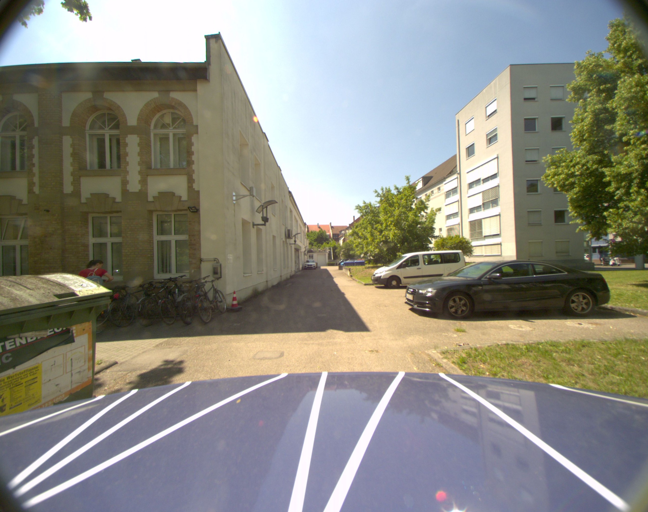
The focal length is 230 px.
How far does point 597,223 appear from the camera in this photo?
10.0 m

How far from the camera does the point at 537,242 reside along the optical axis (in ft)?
73.5

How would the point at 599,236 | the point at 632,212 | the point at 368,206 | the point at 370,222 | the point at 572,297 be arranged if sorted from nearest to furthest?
the point at 572,297, the point at 632,212, the point at 599,236, the point at 368,206, the point at 370,222

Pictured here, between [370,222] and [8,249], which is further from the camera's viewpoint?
[370,222]

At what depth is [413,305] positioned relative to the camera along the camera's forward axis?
582 cm

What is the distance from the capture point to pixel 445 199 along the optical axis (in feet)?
107

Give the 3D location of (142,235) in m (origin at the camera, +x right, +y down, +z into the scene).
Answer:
(-5.84, -0.73, 7.26)

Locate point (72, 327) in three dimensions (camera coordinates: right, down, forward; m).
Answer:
(-2.14, 0.58, 1.92)

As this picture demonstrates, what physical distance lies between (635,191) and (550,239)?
18.1 metres

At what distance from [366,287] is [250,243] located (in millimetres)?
7250

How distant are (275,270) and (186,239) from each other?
332 inches

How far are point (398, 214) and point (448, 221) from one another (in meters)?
17.8

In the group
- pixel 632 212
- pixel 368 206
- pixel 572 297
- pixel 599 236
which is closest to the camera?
pixel 572 297

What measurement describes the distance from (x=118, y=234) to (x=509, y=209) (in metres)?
30.0

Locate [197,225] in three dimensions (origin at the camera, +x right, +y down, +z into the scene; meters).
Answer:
(-4.12, -1.06, 7.31)

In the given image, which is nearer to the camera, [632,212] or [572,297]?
[572,297]

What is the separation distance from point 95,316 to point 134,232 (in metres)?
6.64

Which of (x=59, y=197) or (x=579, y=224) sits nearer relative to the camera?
(x=59, y=197)

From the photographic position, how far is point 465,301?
544 centimetres

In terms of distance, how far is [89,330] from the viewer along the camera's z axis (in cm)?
208

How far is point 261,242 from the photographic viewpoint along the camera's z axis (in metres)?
12.0

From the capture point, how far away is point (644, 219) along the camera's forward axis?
7.85 metres

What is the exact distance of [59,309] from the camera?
1952 mm
